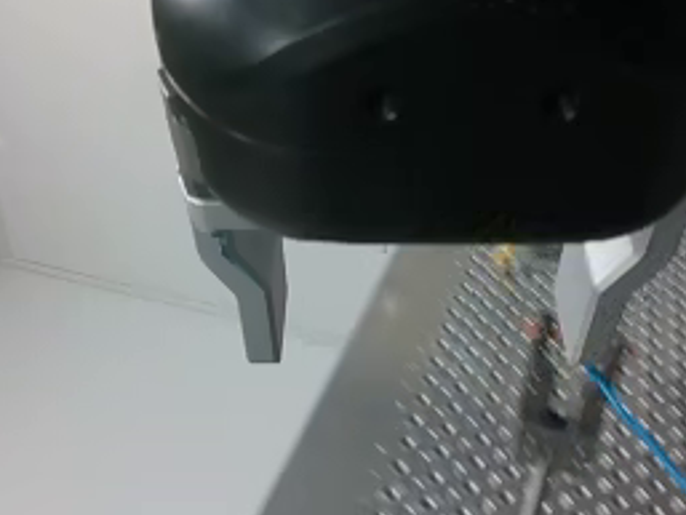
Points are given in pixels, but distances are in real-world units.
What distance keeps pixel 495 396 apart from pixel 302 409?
3.328ft

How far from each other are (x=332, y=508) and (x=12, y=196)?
148.7 centimetres

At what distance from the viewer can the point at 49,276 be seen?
70.76 inches

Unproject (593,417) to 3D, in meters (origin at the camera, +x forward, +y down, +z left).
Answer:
(0.308, 0.061, -0.096)

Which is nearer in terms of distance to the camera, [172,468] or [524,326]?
[524,326]

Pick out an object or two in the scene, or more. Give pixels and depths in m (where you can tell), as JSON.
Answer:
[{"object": "clipped post", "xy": [545, 380], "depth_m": 0.306}, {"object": "cable", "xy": [671, 468]}]

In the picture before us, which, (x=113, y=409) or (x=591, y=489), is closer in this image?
(x=591, y=489)

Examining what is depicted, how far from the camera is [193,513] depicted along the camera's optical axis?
4.186 ft

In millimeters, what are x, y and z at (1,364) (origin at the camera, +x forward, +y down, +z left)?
(1541, 202, 642)

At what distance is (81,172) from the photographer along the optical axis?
64.08 inches

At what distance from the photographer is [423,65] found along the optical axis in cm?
7.8

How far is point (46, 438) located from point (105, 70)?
2.155 feet

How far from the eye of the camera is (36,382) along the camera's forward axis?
1.500 meters

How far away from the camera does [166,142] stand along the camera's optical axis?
1.523 m

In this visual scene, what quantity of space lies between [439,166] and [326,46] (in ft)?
0.060

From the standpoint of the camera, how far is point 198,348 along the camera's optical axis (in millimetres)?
1618

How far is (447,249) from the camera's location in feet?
2.168

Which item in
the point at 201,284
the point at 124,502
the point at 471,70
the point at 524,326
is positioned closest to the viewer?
the point at 471,70
